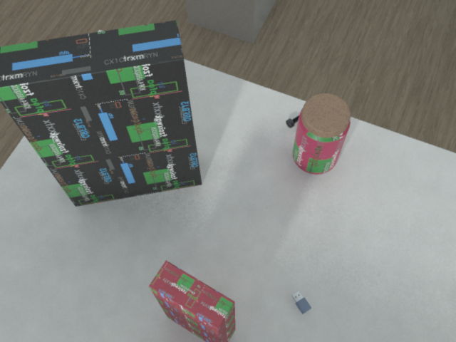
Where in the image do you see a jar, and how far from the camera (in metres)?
(320,133), 0.722 metres

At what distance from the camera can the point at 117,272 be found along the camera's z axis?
76.6cm

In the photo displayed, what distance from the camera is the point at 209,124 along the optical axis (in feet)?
2.883

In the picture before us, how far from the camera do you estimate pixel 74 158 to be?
686 millimetres

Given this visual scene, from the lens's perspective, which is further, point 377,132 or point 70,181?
point 377,132

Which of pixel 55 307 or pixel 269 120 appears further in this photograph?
pixel 269 120

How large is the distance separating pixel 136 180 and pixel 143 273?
13.7 cm

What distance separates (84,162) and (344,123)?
36.0 centimetres

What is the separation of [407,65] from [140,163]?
4.949 feet

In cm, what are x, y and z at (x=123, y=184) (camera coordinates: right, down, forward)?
(-15.6, 2.1, 77.8)

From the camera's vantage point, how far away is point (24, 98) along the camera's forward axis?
1.835ft

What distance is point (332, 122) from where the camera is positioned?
72.5 cm

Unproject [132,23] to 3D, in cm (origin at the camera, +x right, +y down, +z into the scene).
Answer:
(-37.8, -58.8, 206.9)

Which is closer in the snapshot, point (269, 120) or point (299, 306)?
point (299, 306)

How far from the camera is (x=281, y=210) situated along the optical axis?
806 mm

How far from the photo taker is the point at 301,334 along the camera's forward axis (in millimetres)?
722

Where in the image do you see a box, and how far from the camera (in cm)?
(194, 304), 56.9 cm

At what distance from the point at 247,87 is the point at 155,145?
0.277 m

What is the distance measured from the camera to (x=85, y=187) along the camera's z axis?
2.501 ft
